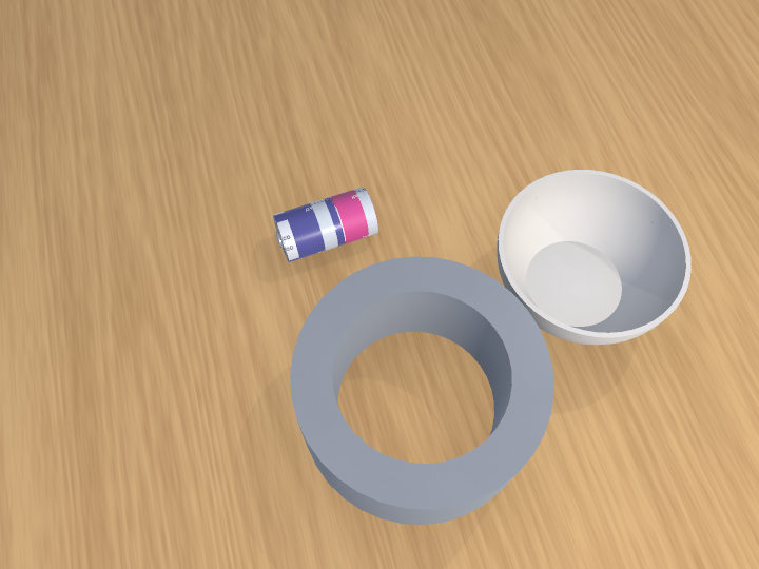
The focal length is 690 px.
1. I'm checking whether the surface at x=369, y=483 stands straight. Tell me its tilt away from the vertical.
Roughly 90 deg
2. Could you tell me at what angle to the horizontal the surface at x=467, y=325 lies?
Roughly 90 deg
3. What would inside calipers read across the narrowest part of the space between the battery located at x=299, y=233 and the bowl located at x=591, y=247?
Roughly 6.3 centimetres
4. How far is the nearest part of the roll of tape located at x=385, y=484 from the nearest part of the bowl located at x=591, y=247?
Roughly 0.4 centimetres
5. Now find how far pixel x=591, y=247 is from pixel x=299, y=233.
Roughly 15.4 centimetres
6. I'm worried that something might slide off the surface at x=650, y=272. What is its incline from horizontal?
Roughly 57 deg
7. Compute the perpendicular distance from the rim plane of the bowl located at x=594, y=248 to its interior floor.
Roughly 3.7 centimetres
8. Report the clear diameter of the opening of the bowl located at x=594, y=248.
Roughly 8.5 centimetres
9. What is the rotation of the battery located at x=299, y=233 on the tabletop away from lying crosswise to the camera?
Roughly 21 deg
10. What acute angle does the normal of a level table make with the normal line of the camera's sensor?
Roughly 26 deg
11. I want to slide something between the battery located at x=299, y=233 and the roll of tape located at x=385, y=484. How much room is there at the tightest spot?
Roughly 3.5 centimetres
